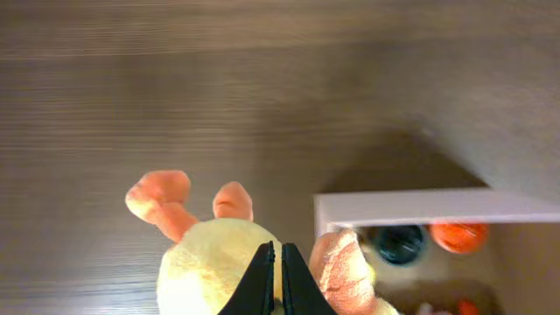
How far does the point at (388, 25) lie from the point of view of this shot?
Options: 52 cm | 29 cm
29 cm
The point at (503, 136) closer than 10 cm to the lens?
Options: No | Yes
No
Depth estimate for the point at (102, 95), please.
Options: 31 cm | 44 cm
31 cm
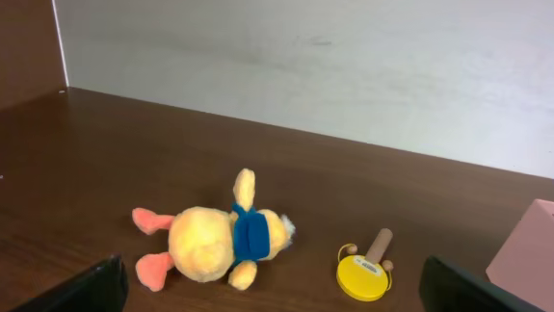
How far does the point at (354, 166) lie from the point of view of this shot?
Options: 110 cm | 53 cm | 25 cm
53 cm
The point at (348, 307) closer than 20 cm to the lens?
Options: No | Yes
No
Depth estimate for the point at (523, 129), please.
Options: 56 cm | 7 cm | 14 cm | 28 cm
56 cm
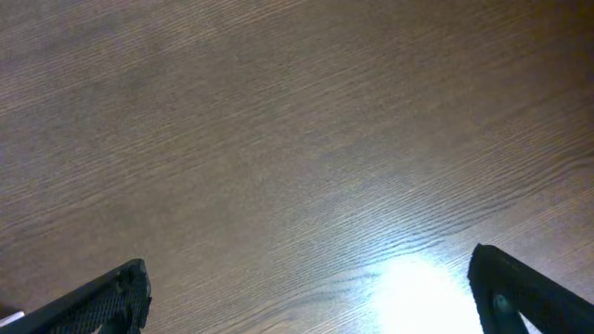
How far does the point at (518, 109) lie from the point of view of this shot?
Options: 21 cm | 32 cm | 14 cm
32 cm
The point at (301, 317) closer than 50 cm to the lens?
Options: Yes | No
Yes
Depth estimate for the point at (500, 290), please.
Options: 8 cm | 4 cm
8 cm
